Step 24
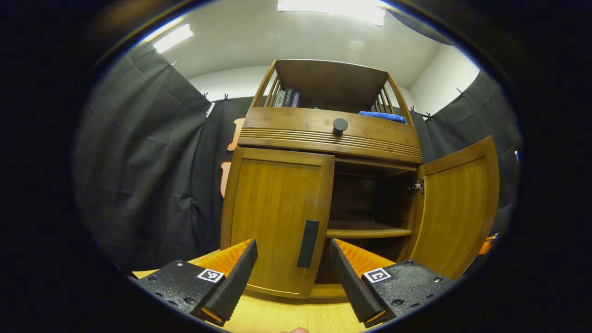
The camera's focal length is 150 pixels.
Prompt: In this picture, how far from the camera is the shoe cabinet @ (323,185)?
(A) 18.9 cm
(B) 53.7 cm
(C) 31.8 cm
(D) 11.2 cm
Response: C

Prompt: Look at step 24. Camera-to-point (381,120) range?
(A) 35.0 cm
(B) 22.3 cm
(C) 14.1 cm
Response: A

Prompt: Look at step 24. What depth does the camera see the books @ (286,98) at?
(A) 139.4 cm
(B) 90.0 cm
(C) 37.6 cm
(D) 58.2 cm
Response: D

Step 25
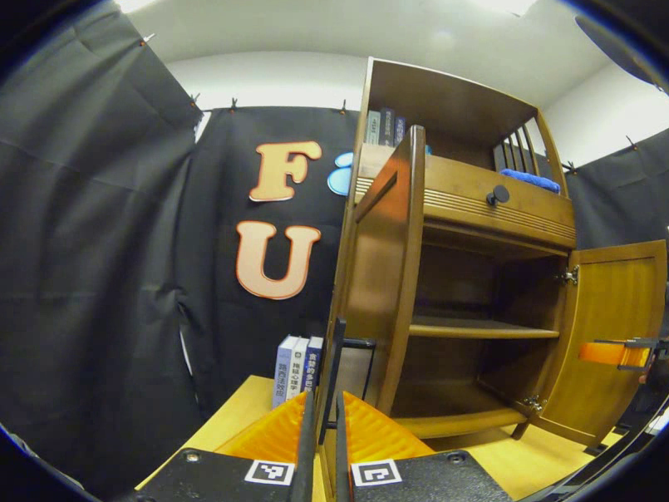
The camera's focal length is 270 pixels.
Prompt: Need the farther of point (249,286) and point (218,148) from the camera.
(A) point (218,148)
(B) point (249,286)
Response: A

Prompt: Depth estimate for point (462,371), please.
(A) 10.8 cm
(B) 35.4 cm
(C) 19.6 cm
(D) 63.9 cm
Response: D

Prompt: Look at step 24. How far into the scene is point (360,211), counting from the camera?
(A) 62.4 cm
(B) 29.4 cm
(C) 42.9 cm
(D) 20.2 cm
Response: A

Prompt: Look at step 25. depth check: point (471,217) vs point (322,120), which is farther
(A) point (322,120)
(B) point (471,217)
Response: A

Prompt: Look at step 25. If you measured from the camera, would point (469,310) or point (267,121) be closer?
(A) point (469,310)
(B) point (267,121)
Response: A

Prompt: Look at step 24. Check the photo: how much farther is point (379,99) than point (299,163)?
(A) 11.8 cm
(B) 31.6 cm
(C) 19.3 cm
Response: B

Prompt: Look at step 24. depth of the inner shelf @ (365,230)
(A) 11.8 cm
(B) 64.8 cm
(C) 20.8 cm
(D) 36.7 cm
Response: D

